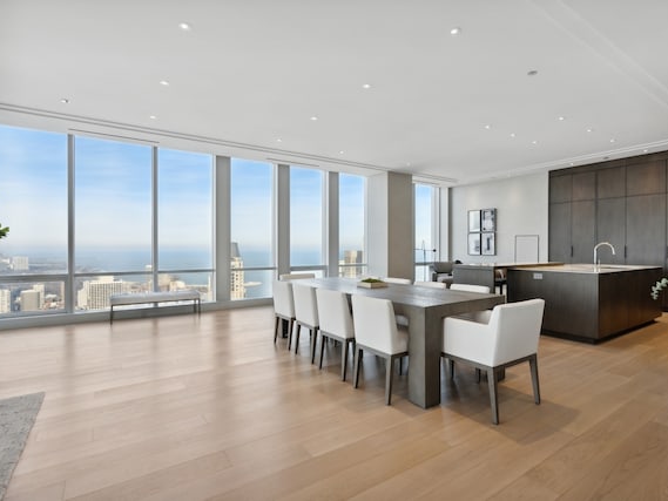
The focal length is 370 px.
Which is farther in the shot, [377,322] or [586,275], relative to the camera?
[586,275]

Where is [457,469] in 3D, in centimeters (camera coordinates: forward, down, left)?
(196, 118, -66)

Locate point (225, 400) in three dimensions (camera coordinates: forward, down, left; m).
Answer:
(2.92, 1.17, 0.84)

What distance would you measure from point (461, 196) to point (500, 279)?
5346 mm

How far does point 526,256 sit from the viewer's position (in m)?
8.76

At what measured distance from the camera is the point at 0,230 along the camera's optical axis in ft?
16.5

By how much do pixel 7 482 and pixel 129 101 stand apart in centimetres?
399

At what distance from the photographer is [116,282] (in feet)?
21.1

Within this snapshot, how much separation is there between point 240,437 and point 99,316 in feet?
16.4

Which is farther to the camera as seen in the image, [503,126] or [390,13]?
[503,126]

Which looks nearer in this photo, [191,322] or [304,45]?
[304,45]

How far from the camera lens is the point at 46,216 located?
592 cm

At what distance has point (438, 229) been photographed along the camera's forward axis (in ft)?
35.4

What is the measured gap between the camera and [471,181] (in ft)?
31.9

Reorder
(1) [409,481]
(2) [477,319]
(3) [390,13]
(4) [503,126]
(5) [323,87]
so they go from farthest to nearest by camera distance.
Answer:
1. (4) [503,126]
2. (5) [323,87]
3. (2) [477,319]
4. (3) [390,13]
5. (1) [409,481]

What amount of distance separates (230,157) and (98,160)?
86.3 inches

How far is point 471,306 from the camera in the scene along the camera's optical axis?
3.06 metres

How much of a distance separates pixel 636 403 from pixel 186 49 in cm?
466

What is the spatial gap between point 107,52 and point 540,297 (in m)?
5.54

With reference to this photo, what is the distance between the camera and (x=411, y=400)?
284 centimetres

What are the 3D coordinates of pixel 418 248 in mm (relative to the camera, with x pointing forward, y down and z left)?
(10253, -65, -2378)

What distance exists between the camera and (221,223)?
24.1 feet

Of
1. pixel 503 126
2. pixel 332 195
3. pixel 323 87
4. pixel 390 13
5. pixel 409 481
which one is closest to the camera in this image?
pixel 409 481
